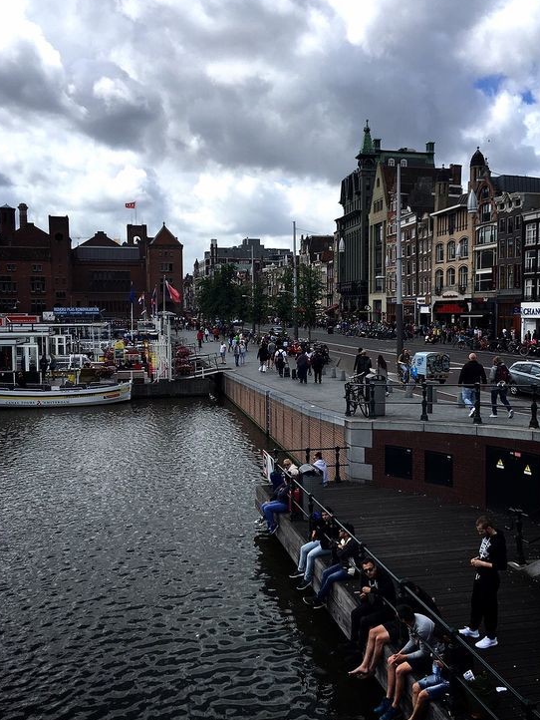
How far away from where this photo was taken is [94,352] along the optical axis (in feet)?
216

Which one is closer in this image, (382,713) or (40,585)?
(382,713)

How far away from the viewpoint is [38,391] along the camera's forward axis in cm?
4235

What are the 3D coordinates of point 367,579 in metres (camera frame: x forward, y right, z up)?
(10.95, 1.59, -3.61)

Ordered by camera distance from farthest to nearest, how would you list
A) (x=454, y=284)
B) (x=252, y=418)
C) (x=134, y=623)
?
(x=454, y=284), (x=252, y=418), (x=134, y=623)

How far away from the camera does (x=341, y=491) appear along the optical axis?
17439 millimetres

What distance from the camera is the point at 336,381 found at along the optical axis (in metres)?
33.6

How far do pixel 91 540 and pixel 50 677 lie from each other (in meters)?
6.67

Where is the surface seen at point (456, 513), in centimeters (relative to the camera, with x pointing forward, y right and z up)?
(1537, 432, -354)

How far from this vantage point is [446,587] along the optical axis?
11.5 meters

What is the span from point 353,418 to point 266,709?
9.30 meters

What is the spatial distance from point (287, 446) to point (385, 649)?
59.1ft

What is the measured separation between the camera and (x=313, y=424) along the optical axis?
75.9 feet

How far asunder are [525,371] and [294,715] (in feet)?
63.6

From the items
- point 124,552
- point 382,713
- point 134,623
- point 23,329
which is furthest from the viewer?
point 23,329

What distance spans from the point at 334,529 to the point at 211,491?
9.76 meters

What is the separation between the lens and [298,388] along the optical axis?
31.3m

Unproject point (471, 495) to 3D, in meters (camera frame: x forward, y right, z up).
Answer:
(15.74, 4.78, -3.20)

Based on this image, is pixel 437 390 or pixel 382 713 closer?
pixel 382 713

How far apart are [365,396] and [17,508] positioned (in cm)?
1129

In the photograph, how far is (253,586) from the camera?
1512 centimetres

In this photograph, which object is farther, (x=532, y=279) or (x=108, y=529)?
(x=532, y=279)

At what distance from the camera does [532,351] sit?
45331 millimetres
